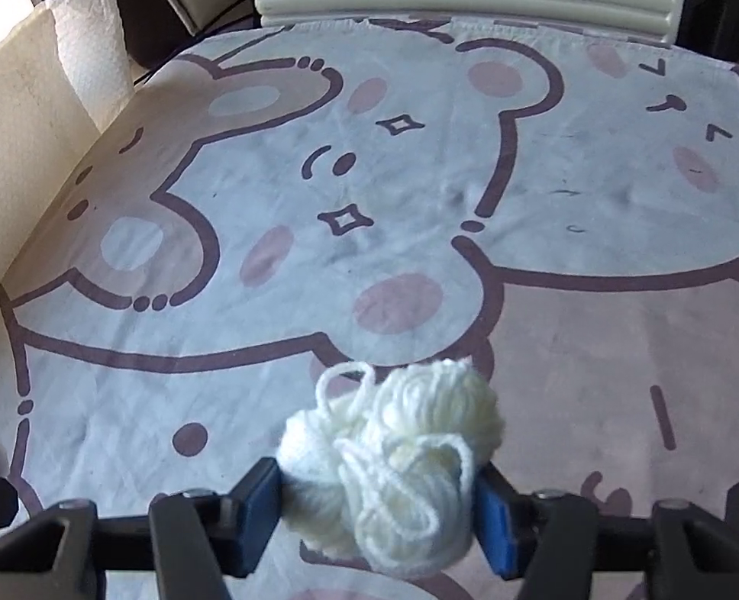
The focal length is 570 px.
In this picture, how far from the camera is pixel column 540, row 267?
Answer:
32.2 centimetres from the camera.
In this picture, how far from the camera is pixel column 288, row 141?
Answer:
42.9 centimetres from the camera.
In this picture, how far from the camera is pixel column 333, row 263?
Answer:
34.8 centimetres from the camera.
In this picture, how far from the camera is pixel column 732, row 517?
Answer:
21.2 centimetres from the camera.
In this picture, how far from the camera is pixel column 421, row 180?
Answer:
37.7 centimetres from the camera.
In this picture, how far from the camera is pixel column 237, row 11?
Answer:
58.9 centimetres from the camera.
